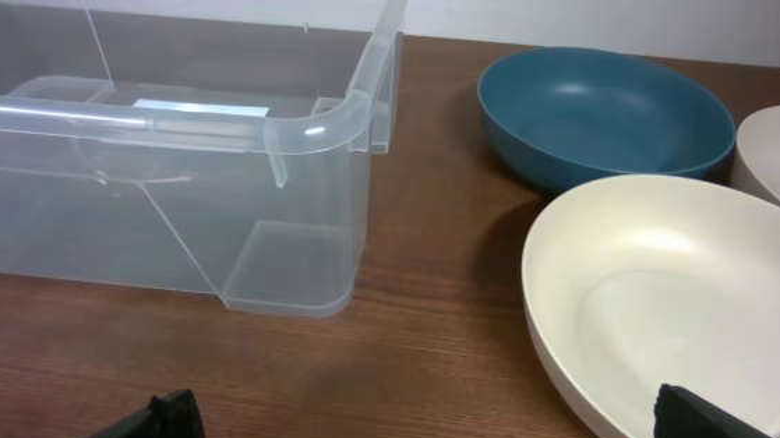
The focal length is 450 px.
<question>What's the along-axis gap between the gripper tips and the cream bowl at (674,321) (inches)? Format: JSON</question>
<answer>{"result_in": 6.4}</answer>
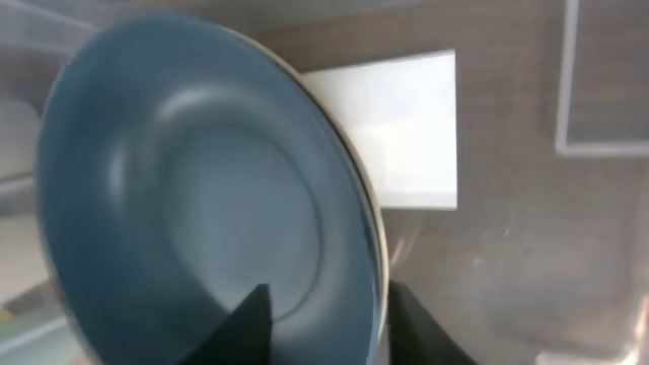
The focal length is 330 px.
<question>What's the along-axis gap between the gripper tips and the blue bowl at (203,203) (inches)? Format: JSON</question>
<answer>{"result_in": 4.4}</answer>
